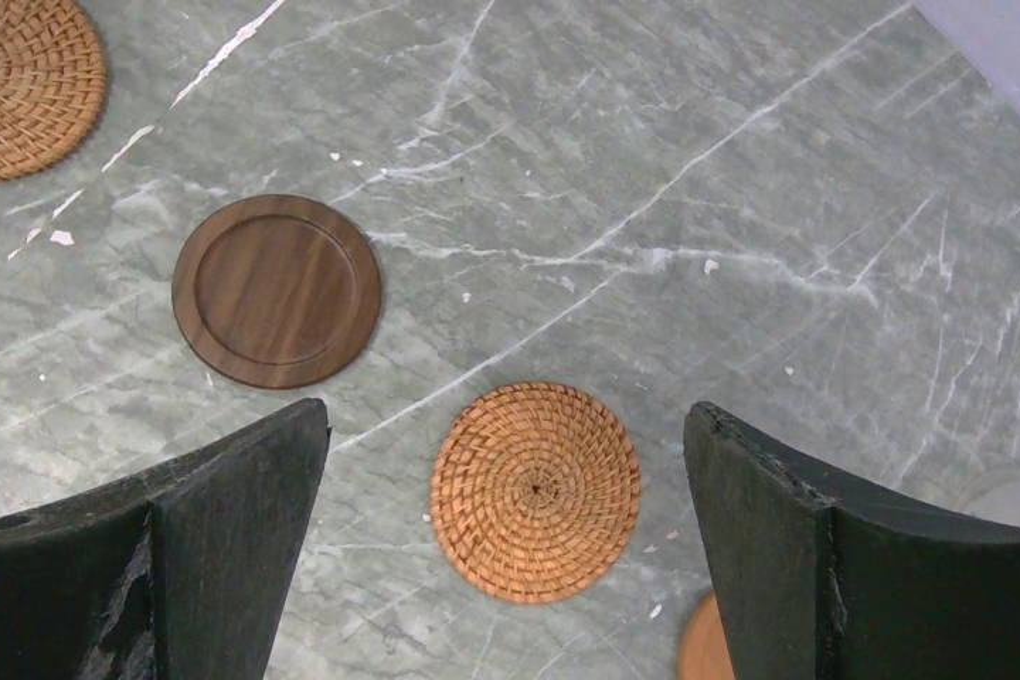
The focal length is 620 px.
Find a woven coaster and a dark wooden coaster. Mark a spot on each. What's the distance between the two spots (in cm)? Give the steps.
Woven coaster: pixel (536, 492), depth ≈ 30.2 cm
Dark wooden coaster: pixel (276, 286), depth ≈ 28.0 cm
Difference in the image plane ≈ 15.4 cm
Depth difference = 30.2 − 28.0 = 2.2 cm
Total distance = √(difference in the image plane² + depth difference²) = √(15.4² + 2.2²) = 15.6 cm
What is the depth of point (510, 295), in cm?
31.5
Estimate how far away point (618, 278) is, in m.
0.332
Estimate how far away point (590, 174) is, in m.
0.334
